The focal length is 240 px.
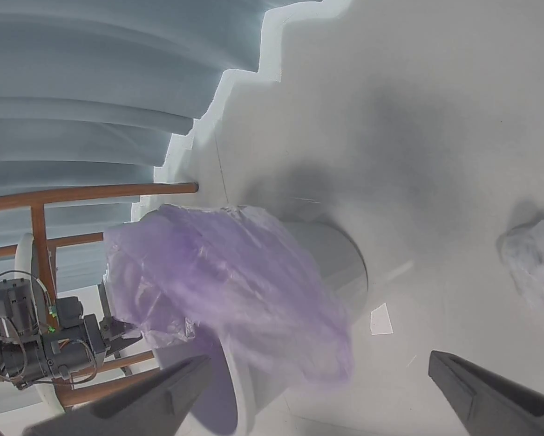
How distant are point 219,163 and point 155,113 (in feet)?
0.622

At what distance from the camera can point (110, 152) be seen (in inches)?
24.28

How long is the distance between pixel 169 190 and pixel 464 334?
0.649 m

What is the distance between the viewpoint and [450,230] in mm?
224

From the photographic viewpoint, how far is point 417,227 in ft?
0.837

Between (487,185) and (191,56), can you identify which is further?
(191,56)

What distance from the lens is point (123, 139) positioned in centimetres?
61.2

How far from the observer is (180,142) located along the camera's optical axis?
726 millimetres

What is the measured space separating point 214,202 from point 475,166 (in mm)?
529

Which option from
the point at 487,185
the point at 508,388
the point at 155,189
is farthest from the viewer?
the point at 155,189

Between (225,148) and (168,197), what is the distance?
38.6 cm

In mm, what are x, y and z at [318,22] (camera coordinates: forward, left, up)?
(335, -61, 324)

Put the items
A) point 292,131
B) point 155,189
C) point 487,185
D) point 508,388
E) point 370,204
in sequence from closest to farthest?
point 508,388
point 487,185
point 370,204
point 292,131
point 155,189

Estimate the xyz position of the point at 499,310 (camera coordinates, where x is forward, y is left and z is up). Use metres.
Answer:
(0.177, -0.247, -0.100)

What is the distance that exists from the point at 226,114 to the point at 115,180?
449mm

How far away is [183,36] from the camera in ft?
1.081

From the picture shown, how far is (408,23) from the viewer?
233mm

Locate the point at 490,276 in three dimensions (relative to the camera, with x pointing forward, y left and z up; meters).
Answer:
(0.188, -0.234, -0.061)

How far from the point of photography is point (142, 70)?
41.5cm

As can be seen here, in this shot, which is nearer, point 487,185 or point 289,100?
point 487,185

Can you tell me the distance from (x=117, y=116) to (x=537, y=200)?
698mm

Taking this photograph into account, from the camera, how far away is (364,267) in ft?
1.014

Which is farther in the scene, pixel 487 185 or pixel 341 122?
pixel 341 122
